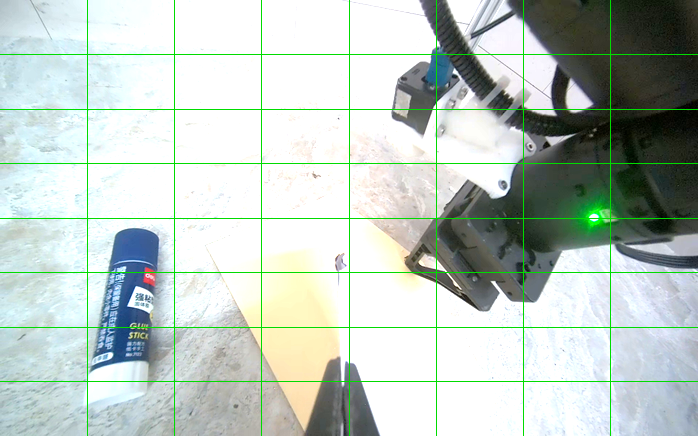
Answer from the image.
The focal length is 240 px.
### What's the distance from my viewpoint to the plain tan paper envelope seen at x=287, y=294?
19.6 cm

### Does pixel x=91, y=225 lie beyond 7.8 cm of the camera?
Yes

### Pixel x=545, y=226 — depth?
13.1 cm

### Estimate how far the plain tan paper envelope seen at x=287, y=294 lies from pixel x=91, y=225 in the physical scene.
15.9 cm

